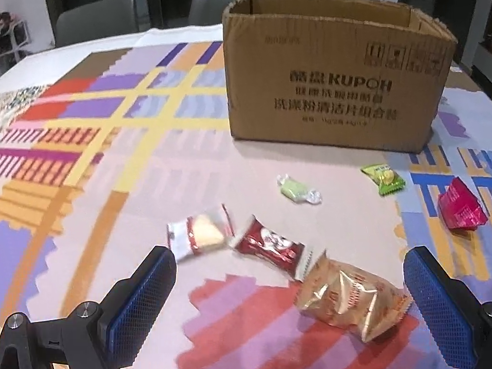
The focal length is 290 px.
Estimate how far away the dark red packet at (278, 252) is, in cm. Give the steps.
Actual size: about 5.2 cm
Edge pixels: (243, 233), (299, 264)
Size in pixels = sqrt((299 - 243)^2 + (264 - 233)^2) = 64 px
Depth = focal length * actual size / size in pixels = 290 * 5.2 / 64 = 23.6 cm
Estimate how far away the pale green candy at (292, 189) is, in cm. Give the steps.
Actual size: about 4.7 cm
Edge pixels: (277, 181), (319, 204)
Size in pixels = sqrt((319 - 277)^2 + (204 - 181)^2) = 48 px
Depth = focal length * actual size / size in pixels = 290 * 4.7 / 48 = 28.4 cm
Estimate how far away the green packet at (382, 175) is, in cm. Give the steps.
Actual size: about 3.7 cm
Edge pixels: (374, 164), (395, 192)
Size in pixels = sqrt((395 - 374)^2 + (192 - 164)^2) = 35 px
Depth = focal length * actual size / size in pixels = 290 * 3.7 / 35 = 30.7 cm
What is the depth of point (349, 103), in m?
0.294
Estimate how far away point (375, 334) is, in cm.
16.2
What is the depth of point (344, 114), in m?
0.305
